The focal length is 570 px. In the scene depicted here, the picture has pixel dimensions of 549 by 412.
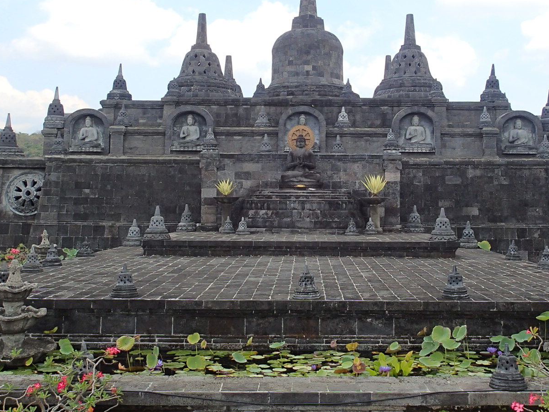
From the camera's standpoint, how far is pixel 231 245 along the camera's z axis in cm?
1248

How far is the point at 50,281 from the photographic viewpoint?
9.03 m

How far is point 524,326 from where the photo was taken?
23.1 feet

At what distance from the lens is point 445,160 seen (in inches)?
679

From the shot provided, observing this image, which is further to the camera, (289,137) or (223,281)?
(289,137)

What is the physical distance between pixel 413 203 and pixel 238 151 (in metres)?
6.76

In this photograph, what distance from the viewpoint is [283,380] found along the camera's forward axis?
5255 millimetres

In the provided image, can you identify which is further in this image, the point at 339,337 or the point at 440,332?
the point at 339,337

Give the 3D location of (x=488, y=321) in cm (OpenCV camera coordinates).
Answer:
(266, 144, 711)

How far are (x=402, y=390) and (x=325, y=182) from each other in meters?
12.3

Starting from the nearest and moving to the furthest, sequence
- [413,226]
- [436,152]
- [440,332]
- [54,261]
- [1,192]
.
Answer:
[440,332], [54,261], [413,226], [1,192], [436,152]

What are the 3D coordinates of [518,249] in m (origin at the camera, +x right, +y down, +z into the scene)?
(7.11, 1.27, 16.52)

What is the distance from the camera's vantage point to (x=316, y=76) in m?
26.2

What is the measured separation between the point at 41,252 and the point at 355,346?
11.2 metres

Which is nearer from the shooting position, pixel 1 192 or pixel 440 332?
pixel 440 332

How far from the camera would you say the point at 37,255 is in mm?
11290

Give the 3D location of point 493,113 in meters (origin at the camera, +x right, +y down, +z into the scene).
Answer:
(9.26, -3.92, 23.82)

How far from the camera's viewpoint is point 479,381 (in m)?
5.05

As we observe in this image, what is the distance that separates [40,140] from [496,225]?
71993 mm

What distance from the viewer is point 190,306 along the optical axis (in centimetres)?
725

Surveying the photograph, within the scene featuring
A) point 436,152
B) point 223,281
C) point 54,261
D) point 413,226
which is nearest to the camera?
point 223,281

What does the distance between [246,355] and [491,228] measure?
12192mm

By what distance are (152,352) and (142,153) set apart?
18238mm
